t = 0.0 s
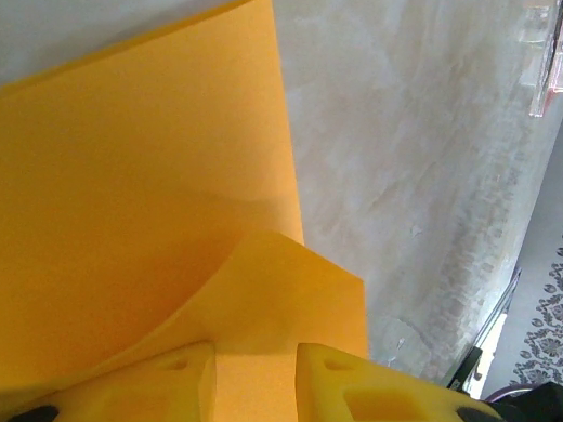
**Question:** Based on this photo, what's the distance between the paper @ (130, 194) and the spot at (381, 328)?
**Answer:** About 15.8 cm apart.

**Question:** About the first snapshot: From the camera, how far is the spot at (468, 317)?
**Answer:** The camera is 39.6 cm from the spot at (468, 317).

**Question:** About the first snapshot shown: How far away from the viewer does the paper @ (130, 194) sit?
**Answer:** About 6.5 cm.

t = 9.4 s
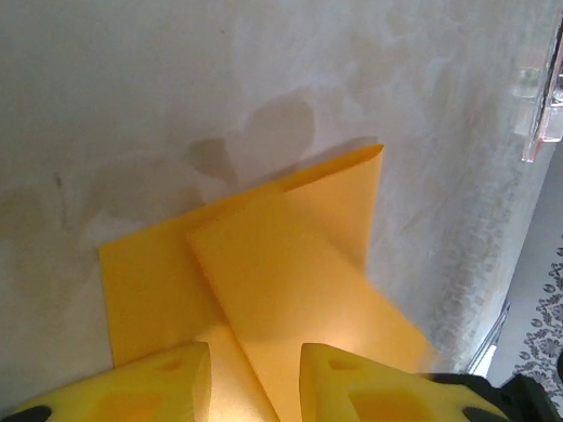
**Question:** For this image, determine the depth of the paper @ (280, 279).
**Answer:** About 11.1 cm from the camera.

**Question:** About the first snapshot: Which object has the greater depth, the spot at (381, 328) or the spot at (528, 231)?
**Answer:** I think the spot at (528, 231).

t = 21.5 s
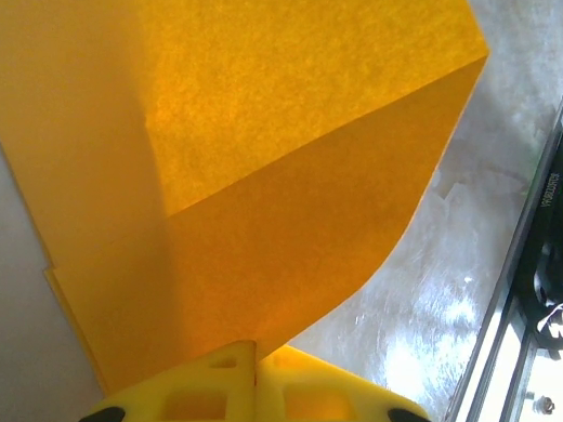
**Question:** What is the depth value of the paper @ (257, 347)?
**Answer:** It's about 8.6 cm away.

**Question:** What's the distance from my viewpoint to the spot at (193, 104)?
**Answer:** About 10.5 cm from the camera.

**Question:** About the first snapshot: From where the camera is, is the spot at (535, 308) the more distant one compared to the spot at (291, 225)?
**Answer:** Yes.

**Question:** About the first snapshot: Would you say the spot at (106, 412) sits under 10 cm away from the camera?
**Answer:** Yes.

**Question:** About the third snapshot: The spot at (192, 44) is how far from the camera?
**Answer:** I'd say 10.3 cm.

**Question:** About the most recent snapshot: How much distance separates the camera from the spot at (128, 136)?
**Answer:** That's 10.0 cm.

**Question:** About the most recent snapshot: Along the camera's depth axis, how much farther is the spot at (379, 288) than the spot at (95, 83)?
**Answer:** My estimate is 7.0 cm.

